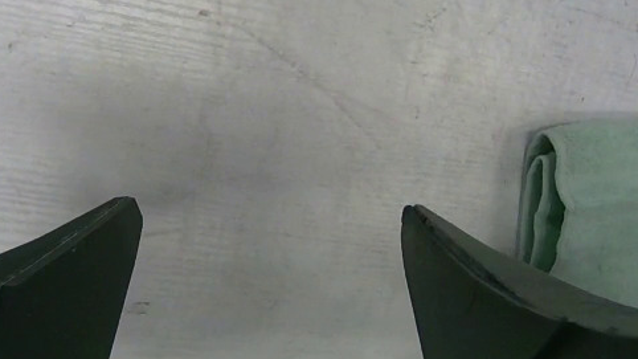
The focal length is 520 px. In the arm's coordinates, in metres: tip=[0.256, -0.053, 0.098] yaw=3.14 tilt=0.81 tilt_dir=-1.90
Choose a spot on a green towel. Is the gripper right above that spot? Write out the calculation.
Green towel: pixel (616, 194)
Spot straight below the gripper: (215, 169)
Gap right in the image ≈ 0.234 m
Gap up in the image ≈ -0.025 m
Image right, in the arm's axes = (cos(yaw), sin(yaw)) = (cos(3.14), sin(3.14)) = (-1.000, 0.002)
Image up, in the arm's axes = (-sin(yaw), cos(yaw)) = (-0.002, -1.000)
Move = gap right · image right + gap up · image up = 0.234 · (-1.000, 0.002) + (-0.025) · (-0.002, -1.000) = (-0.234, 0.025) m
Target = tip + move = (0.256, -0.053) + (-0.234, 0.025) = (0.022, -0.028) m
Distance to move = √((-0.234)² + 0.025²) = 0.235 m
Lined up (within 0.02 m)? 0.235 ≥ 0.02, so no
